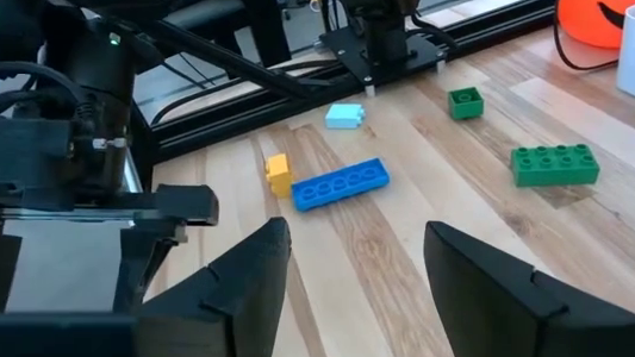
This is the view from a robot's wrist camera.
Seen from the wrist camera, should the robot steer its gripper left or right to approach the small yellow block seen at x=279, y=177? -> left
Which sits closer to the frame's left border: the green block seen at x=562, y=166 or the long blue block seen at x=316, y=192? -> the long blue block
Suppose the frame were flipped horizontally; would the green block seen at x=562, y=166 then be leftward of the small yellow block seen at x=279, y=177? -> yes
